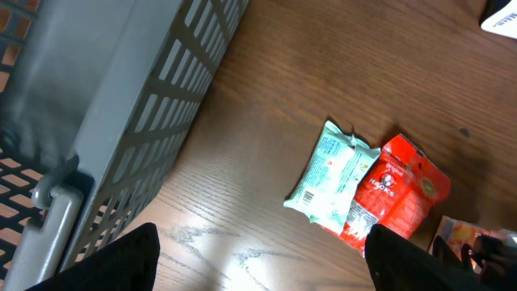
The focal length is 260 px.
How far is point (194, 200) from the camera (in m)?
0.382
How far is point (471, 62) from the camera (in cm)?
35.6
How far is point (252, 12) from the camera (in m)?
0.358
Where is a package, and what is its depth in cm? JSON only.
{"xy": [343, 158], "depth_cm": 34.5}
